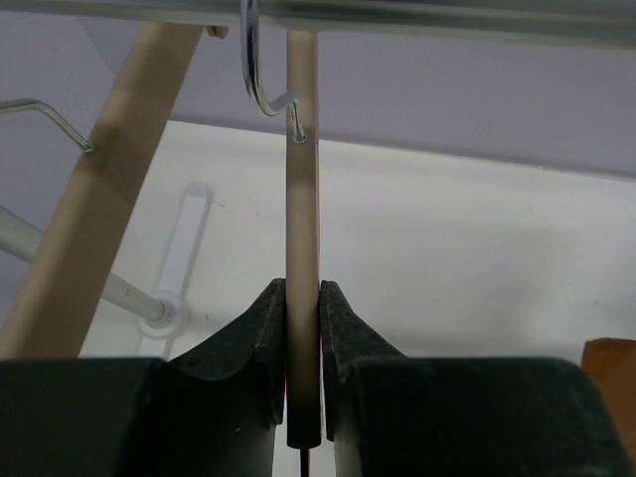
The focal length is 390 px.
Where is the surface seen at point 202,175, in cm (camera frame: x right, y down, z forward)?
(-17.5, -10.1, 57.4)

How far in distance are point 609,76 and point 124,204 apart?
497 mm

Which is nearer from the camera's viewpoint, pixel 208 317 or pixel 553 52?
pixel 553 52

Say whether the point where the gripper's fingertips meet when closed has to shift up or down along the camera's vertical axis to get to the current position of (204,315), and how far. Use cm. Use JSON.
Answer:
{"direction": "down", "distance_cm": 7.5}

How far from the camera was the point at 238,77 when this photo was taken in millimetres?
500

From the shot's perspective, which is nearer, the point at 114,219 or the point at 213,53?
the point at 114,219

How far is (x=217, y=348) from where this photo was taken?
0.082m

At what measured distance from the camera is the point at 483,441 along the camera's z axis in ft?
0.098

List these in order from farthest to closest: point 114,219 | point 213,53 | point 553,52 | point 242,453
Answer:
point 213,53 > point 553,52 > point 114,219 > point 242,453

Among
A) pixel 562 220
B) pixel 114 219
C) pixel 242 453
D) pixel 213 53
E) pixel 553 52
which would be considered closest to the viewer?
pixel 242 453

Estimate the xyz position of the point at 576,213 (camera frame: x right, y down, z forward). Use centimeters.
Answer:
(36.5, -4.4, 55.0)

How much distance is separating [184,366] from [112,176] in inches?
4.57

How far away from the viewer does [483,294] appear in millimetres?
506

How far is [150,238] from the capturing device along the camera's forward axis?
535mm

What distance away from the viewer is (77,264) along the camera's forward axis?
146mm

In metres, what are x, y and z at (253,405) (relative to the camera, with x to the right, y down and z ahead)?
(-0.012, 0.029, 0.070)

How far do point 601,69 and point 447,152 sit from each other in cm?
20.3

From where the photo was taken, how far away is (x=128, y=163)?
0.163 m

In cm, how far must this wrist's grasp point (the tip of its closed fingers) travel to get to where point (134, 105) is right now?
10.6

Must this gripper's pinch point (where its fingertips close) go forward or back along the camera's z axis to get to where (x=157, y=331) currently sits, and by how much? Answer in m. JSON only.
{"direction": "forward", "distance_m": 0.314}

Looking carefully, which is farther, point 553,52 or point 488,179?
point 488,179

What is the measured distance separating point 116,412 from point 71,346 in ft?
0.460

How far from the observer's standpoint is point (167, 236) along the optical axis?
53.5 centimetres

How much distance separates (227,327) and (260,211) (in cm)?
46.5

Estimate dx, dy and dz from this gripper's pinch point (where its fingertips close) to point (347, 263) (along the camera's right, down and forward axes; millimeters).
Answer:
(41, 10, 373)

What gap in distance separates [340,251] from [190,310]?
0.210m

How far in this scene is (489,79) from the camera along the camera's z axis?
1.453 ft
